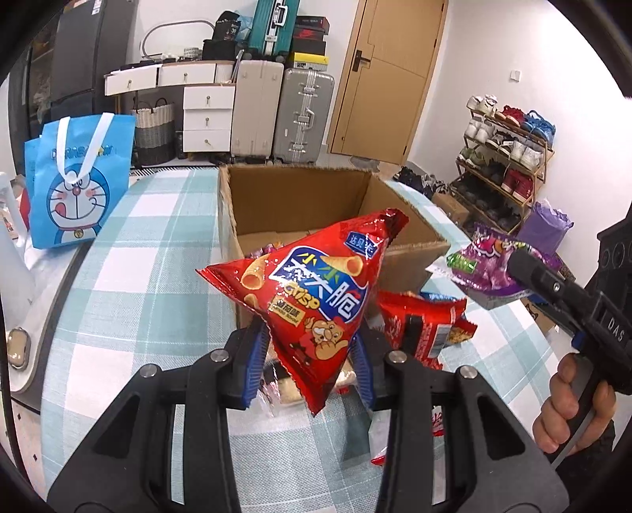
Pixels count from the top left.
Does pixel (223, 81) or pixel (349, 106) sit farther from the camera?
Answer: pixel (349, 106)
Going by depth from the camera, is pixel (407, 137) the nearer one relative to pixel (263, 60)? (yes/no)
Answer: no
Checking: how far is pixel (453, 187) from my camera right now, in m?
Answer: 1.73 meters
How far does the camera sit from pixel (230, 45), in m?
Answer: 1.16 meters
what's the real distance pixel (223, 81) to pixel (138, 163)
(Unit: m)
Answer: 0.88 meters
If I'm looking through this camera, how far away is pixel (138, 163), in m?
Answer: 1.45 meters
